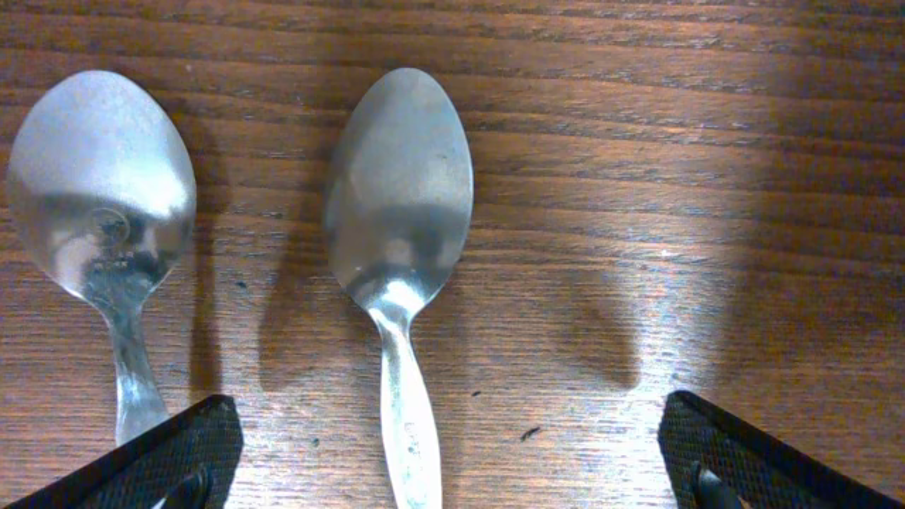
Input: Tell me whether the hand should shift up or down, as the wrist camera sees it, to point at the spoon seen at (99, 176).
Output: up
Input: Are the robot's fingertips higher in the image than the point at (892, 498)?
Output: yes
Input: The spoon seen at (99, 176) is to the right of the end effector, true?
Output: no
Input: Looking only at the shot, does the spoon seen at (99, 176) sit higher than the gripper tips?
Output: yes
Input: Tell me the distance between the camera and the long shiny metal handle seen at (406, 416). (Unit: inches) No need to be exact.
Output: 4 in
